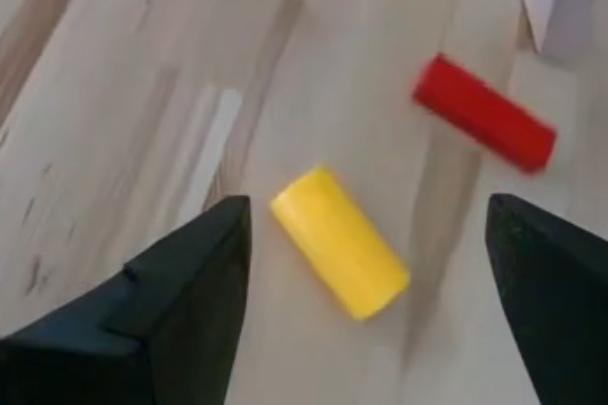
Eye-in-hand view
Input: Are the gripper fingertips closer than 7 cm to the yellow cylinder at pixel (x=362, y=270)?
A) No
B) Yes
Output: A
